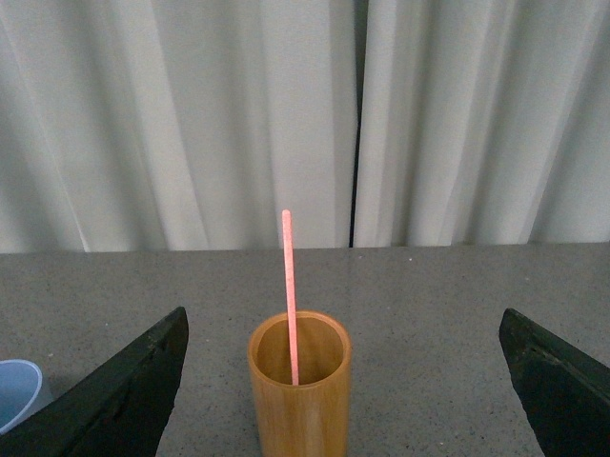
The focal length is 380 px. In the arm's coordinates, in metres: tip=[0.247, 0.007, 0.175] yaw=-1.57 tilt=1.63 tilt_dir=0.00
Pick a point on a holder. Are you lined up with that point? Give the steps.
Holder: pixel (300, 394)
Where the gripper would land if lowered vertically: below the picture
Gap right in the picture: about -0.015 m
Gap up in the picture: about 0.103 m
Picture right, in the arm's axes = (cos(yaw), sin(yaw)) = (cos(-1.57), sin(-1.57)) = (0.001, -1.000)
Picture up, in the arm's axes = (-sin(yaw), cos(yaw)) = (1.000, 0.001)
Move = gap right * picture right + gap up * picture up = -0.015 * (0.001, -1.000) + 0.103 * (1.000, 0.001) = (0.103, 0.015) m
Goal = tip + move = (0.247, 0.007) + (0.103, 0.015) = (0.350, 0.022) m
Distance to move = sqrt(0.103^2 + 0.015^2) = 0.104 m
Lined up (within 0.02 m)? 0.104 >= 0.02, so no
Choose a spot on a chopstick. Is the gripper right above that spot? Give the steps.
Chopstick: pixel (288, 296)
Where the gripper would land if lowered vertically: below the picture
Gap right in the picture: about -0.026 m
Gap up in the picture: about 0.175 m
Picture right, in the arm's axes = (cos(yaw), sin(yaw)) = (cos(-1.57), sin(-1.57)) = (0.001, -1.000)
Picture up, in the arm's axes = (-sin(yaw), cos(yaw)) = (1.000, 0.001)
Move = gap right * picture right + gap up * picture up = -0.026 * (0.001, -1.000) + 0.175 * (1.000, 0.001) = (0.175, 0.026) m
Goal = tip + move = (0.247, 0.007) + (0.175, 0.026) = (0.422, 0.033) m
Distance to move = sqrt(0.175^2 + 0.026^2) = 0.177 m
Lined up (within 0.02 m)? 0.177 >= 0.02, so no
